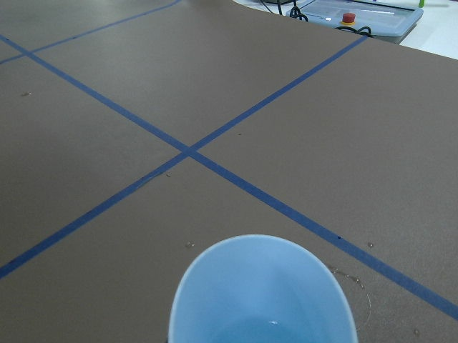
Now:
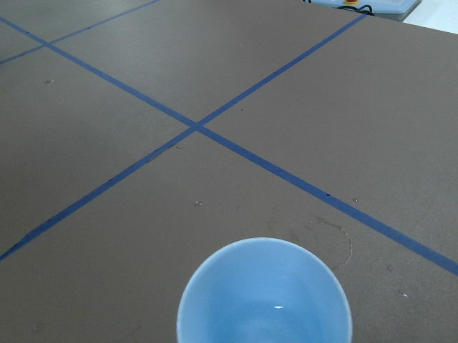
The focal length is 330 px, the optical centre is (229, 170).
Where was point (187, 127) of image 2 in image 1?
[179, 152]
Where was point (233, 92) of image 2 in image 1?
[230, 114]
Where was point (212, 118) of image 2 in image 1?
[206, 142]
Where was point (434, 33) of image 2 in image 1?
[438, 59]
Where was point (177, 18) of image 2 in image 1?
[170, 31]
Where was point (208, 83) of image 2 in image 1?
[202, 103]
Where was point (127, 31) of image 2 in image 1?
[116, 42]
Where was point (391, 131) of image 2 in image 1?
[404, 163]
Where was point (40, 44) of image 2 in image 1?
[20, 53]
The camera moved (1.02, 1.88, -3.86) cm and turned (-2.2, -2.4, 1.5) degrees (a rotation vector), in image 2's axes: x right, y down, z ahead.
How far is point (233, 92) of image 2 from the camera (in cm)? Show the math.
Same point in image 1: (230, 114)
Lens distortion: small
With the camera's turn undone = (230, 114) rotated by (2.2, 2.4, -1.5) degrees = (242, 101)
Disparity in x = 242 − 233 = 9 px, too small to triangulate
Depth ≈ 43.2 cm
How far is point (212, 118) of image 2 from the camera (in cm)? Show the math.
Same point in image 1: (206, 142)
Lens distortion: small
With the camera's turn undone = (206, 142) rotated by (2.2, 2.4, -1.5) degrees = (219, 130)
Disparity in y = 130 − 118 = 12 px
Pixels from centre = 130 − 170 = -40 px
Depth = (focal length × move down − pixels from centre × move ahead) / disparity = (330 × 1.88 − (-40) × (-3.86)) / 12 = (620.4 − 154.4) / 12 = 466 / 12 = 38.8 cm
